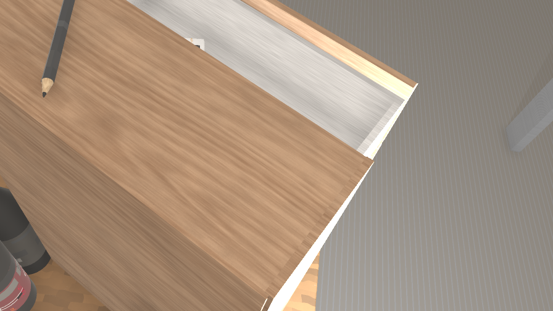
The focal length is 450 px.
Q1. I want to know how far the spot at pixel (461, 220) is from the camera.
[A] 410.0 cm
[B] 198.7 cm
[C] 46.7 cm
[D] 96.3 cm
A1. [B] 198.7 cm

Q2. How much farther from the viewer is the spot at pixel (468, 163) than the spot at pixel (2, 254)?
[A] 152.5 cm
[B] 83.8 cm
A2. [A] 152.5 cm

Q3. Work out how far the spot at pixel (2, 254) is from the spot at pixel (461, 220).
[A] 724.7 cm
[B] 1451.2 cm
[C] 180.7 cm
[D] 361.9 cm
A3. [C] 180.7 cm

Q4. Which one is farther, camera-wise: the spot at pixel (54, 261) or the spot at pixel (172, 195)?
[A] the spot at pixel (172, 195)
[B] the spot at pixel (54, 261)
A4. [B] the spot at pixel (54, 261)

